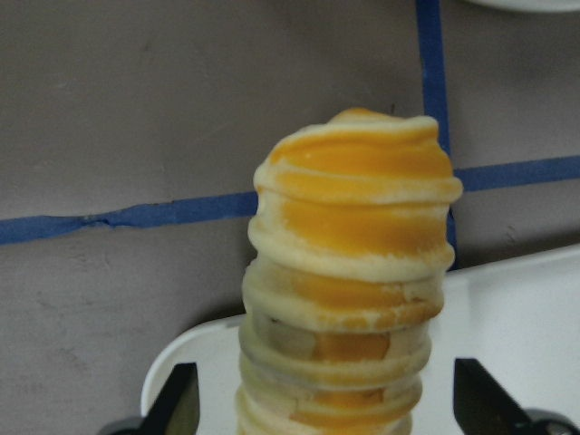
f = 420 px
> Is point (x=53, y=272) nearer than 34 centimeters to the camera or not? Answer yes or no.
yes
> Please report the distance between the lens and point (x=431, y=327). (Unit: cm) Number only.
18.2
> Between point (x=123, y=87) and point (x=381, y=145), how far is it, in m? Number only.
0.108
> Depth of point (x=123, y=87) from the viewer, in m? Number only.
0.166
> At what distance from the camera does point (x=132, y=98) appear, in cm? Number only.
16.6
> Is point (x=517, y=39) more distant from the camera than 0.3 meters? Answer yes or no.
no
